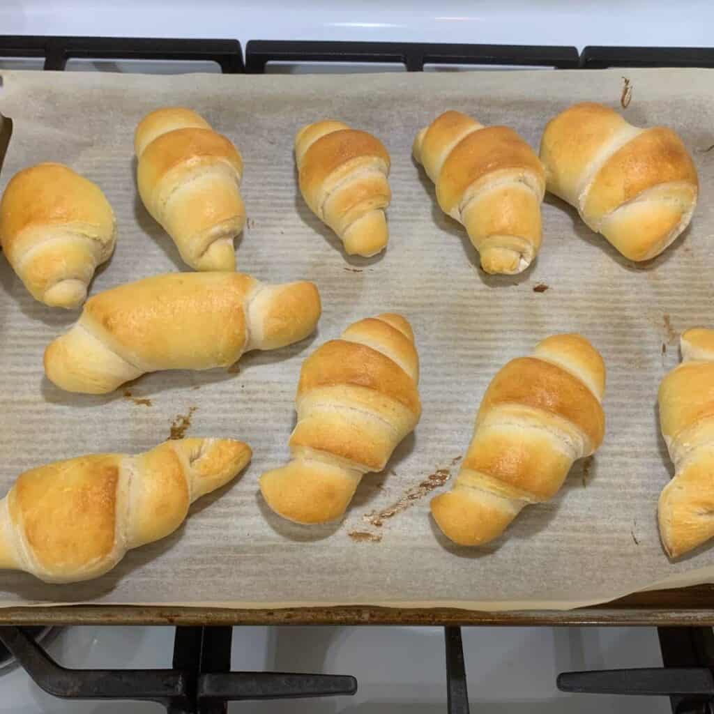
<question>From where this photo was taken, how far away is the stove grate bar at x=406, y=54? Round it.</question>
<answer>73 centimetres</answer>
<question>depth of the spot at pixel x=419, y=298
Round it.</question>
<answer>65 centimetres</answer>
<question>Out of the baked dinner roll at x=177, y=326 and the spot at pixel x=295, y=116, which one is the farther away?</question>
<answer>the spot at pixel x=295, y=116</answer>
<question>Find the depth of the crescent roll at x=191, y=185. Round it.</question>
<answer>64 centimetres</answer>
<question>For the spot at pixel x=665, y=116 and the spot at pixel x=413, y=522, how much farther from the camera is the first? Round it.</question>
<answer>12 centimetres</answer>
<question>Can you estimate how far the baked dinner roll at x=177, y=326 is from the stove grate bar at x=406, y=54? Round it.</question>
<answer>26 centimetres</answer>
